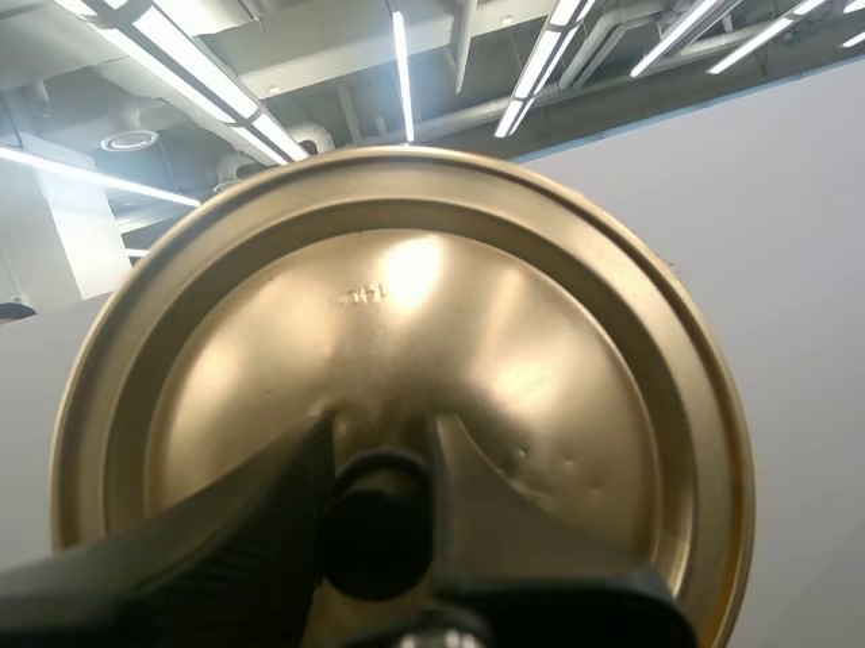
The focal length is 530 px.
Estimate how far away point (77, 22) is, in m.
2.024
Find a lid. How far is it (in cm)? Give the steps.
Location: (388, 286)
Edges: (96, 325), (744, 424)
Span in the image = sqrt((744 - 96)^2 + (424 - 325)^2) = 656 px
Real span ≈ 17.6 cm
Depth = focal length * real span / span in the image = 530 * 17.6 / 656 = 14.2 cm
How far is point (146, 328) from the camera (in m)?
0.141
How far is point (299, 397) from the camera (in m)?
0.140
